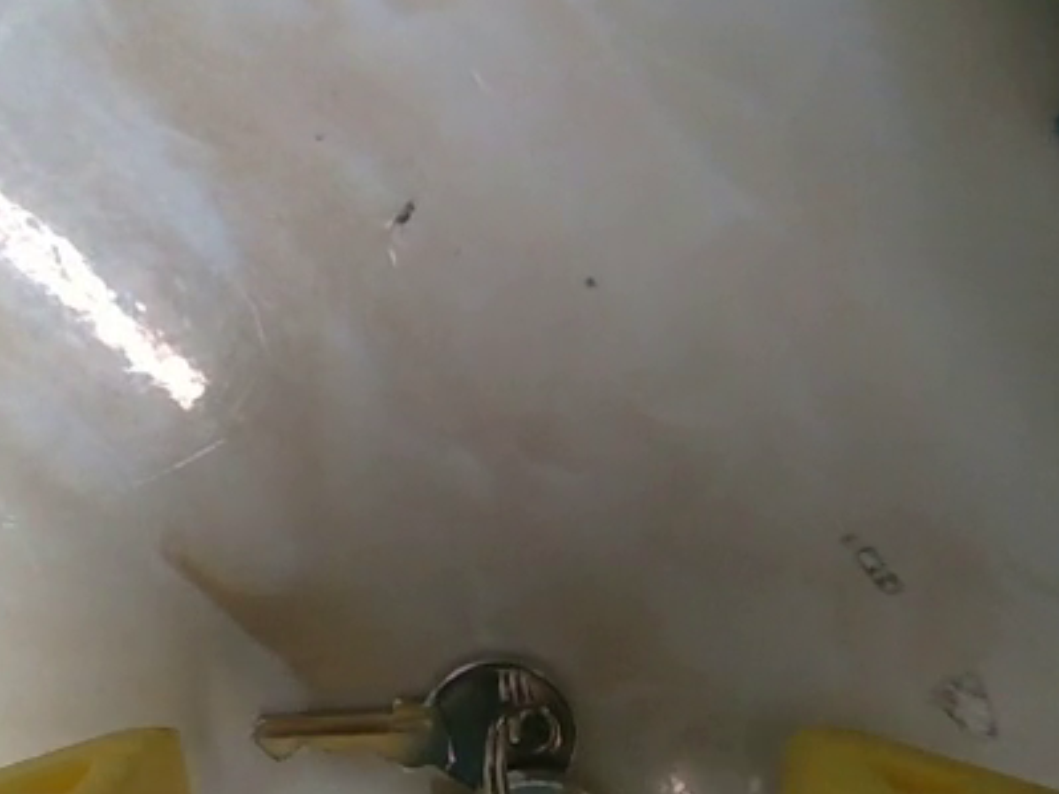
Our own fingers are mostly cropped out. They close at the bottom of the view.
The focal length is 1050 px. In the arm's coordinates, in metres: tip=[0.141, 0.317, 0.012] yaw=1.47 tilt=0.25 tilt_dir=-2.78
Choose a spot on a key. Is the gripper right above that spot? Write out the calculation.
Key: at (439, 731)
Spot straight below the gripper: (490, 753)
Error right in the picture ~ -0.005 m
Error up in the picture ~ 0.002 m
Picture right, in the arm's axes = (cos(yaw), sin(yaw)) = (cos(1.47), sin(1.47)) = (0.101, 0.995)
Picture up, in the arm's axes = (-sin(yaw), cos(yaw)) = (-0.995, 0.101)
Move = error right * picture right + error up * picture up = -0.005 * (0.101, 0.995) + 0.002 * (-0.995, 0.101) = (-0.002, -0.005) m
Goal = tip + move = (0.141, 0.317) + (-0.002, -0.005) = (0.139, 0.312) m
Distance to move = sqrt((-0.002)**2 + (-0.005)**2) = 0.005 m
Lined up (within 0.02 m)? 0.005 < 0.02, so yes
